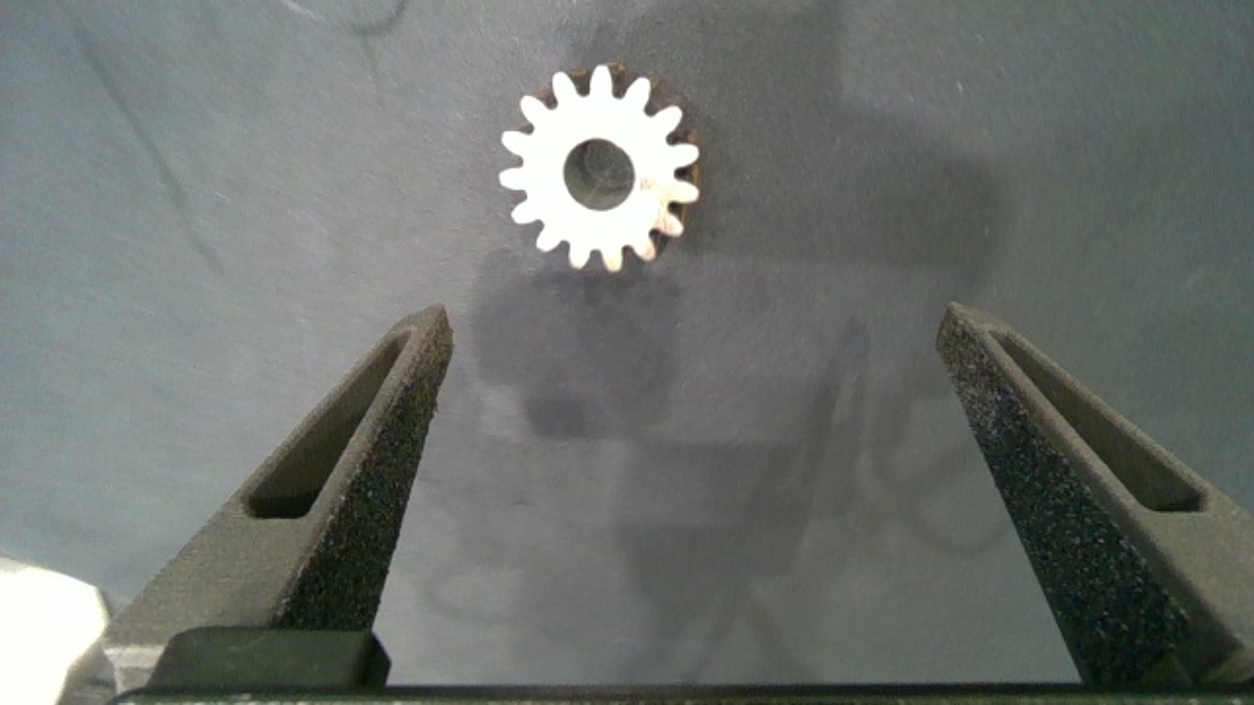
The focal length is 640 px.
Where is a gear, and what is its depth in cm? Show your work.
Pixel: (594, 116)
Opposite edges: (536, 220), (674, 108)
Size in pixels = √((674 − 536)² + (220 − 108)²) = 178 px
True size ≈ 3.8 cm
Depth = focal length × true size / size in pixels = 640 × 3.8 / 178 = 13.7 cm
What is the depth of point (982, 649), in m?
0.213
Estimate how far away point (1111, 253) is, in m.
0.151
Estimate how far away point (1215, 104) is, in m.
0.135
